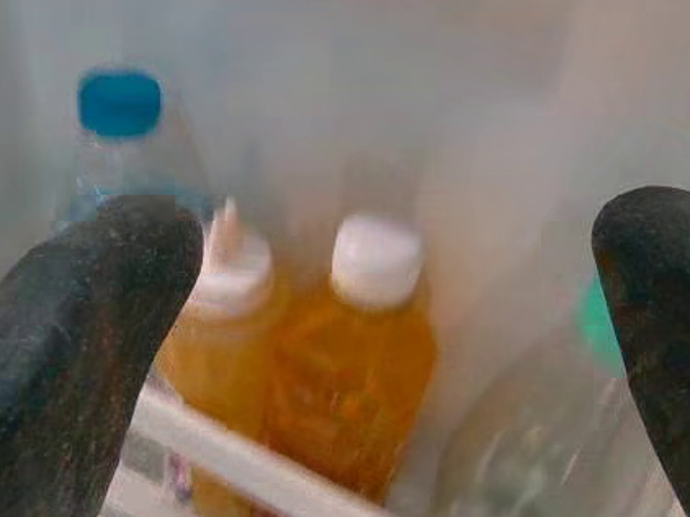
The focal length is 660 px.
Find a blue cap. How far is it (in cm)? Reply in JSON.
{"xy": [120, 100], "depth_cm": 24.3}
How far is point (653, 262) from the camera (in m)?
0.083
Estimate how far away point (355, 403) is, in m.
0.230
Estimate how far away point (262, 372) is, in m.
0.249
